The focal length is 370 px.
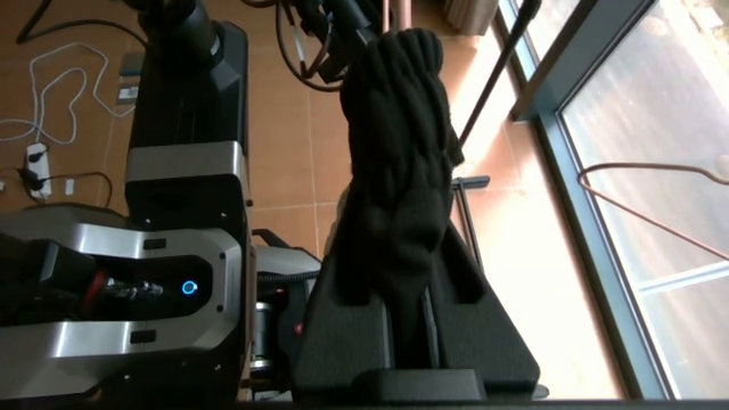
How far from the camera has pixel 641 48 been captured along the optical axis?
1114 millimetres

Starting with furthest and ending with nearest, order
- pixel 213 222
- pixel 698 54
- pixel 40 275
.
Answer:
1. pixel 698 54
2. pixel 213 222
3. pixel 40 275

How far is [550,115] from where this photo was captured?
143.0 centimetres

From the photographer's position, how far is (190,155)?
48.3 cm

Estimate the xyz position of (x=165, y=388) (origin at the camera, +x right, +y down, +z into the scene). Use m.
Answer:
(-0.216, 0.203, 0.395)

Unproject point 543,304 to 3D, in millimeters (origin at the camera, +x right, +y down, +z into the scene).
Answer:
(580, 326, 1170)

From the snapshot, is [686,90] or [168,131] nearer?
[168,131]

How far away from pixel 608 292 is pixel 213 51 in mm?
1304

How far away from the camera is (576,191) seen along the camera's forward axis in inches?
51.20

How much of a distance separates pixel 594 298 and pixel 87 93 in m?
2.234

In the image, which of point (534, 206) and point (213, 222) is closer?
point (213, 222)

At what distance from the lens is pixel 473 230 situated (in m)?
1.270

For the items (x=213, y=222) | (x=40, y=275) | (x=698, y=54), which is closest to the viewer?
(x=40, y=275)

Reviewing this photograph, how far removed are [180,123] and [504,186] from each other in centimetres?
112.4

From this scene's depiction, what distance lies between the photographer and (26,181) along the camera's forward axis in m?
1.511

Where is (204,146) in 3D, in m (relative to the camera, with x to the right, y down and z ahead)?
(-0.212, -0.076, 0.488)

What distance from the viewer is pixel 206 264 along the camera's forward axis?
440mm

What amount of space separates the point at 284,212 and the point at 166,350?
101.2 centimetres

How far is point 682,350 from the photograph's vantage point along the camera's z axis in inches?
43.80

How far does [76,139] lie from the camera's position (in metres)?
1.577

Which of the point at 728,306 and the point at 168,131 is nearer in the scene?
the point at 168,131

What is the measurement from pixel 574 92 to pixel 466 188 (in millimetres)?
548

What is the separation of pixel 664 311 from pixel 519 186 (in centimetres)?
59.5
